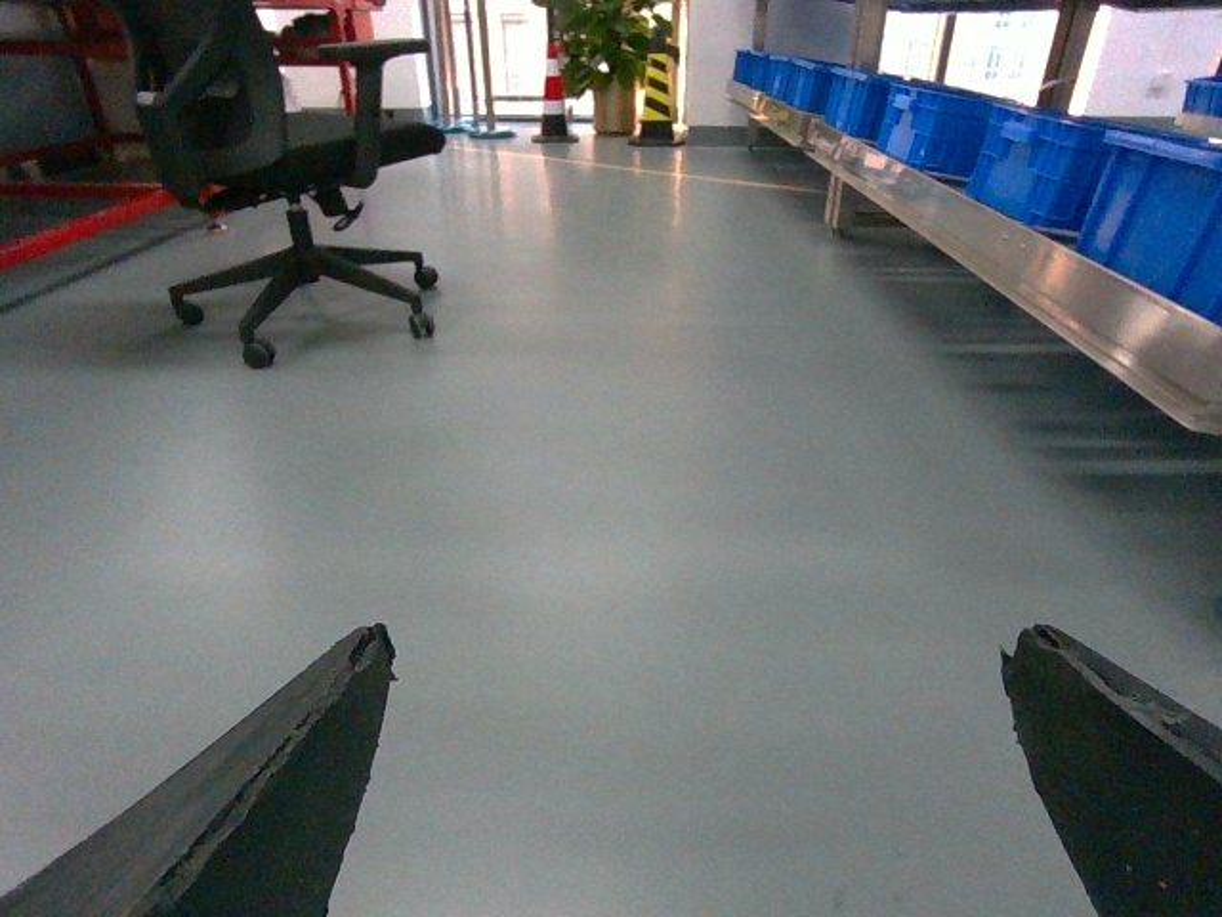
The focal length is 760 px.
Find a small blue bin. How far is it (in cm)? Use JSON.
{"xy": [1152, 228], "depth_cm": 92.5}
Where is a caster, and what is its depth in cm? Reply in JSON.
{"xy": [256, 354], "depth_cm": 158.9}
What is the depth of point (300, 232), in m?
1.78
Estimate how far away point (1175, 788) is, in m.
0.07
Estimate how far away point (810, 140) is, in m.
2.33
